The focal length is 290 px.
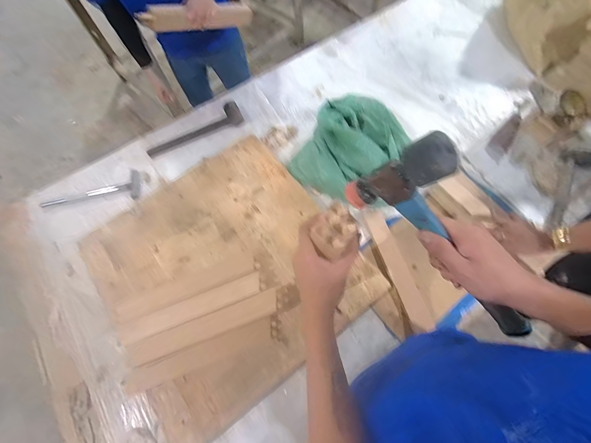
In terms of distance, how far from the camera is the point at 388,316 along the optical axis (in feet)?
2.35

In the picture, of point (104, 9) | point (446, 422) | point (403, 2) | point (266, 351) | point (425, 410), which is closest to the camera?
point (446, 422)

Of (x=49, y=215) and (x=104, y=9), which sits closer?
(x=49, y=215)

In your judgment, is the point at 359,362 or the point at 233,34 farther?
the point at 233,34

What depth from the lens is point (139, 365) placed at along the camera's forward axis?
60.4cm

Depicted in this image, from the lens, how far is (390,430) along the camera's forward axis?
0.34 m

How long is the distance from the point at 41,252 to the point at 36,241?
1.42 inches

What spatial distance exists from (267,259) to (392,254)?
12.58 inches

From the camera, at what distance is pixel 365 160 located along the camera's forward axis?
757 mm

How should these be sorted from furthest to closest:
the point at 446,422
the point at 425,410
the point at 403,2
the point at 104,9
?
the point at 403,2 > the point at 104,9 > the point at 425,410 > the point at 446,422

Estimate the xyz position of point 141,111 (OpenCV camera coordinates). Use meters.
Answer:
(-1.046, -0.749, 1.992)

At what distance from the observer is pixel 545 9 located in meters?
0.96

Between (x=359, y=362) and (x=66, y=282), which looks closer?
(x=359, y=362)

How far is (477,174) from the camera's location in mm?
863

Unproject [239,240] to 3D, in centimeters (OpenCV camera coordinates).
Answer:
(-14.6, 5.1, 76.6)

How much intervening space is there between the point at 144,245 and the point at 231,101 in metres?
0.54

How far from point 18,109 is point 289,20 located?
1970 millimetres

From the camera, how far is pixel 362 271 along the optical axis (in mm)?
739

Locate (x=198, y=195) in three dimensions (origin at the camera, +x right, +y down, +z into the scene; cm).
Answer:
(-26.8, -7.2, 81.4)

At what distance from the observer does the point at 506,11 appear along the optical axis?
1.04 meters

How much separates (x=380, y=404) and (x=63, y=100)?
264.5 cm

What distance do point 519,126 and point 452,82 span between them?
262 millimetres

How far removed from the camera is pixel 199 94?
1.44 m
